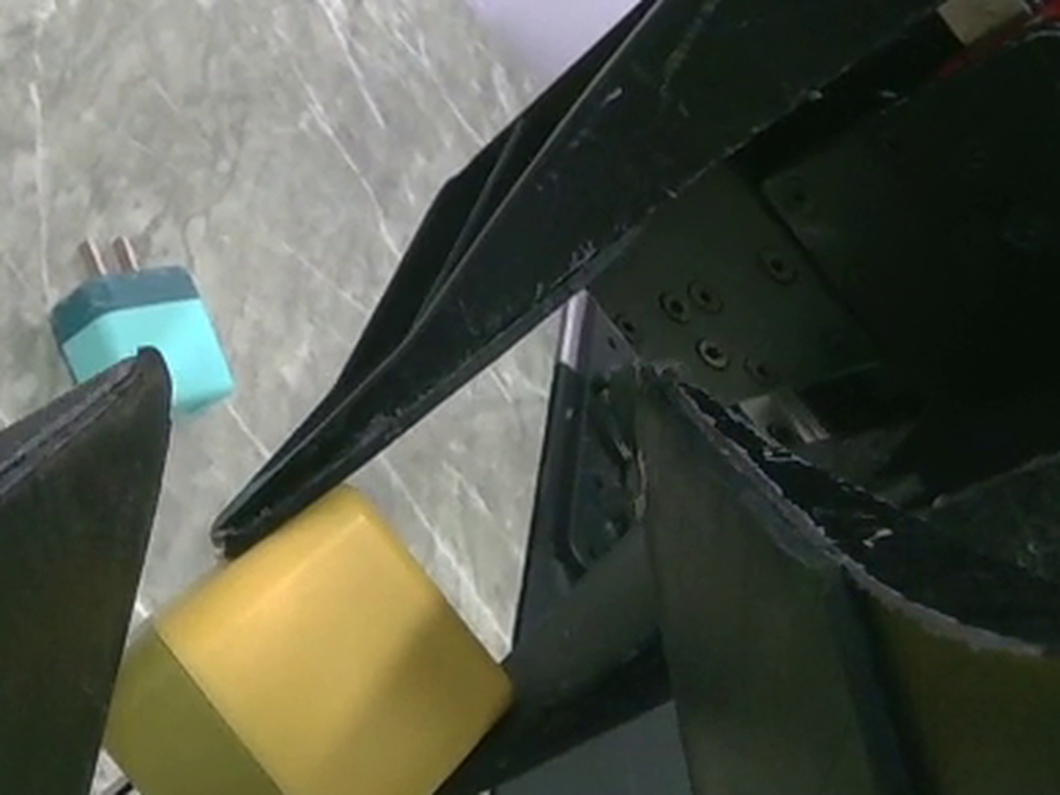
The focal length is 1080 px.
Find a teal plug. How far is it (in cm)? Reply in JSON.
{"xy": [127, 308], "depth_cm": 31.8}
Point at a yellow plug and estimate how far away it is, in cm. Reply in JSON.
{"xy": [316, 689], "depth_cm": 13.4}
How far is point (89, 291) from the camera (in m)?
0.317
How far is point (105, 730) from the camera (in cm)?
13.2
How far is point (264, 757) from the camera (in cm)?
12.9
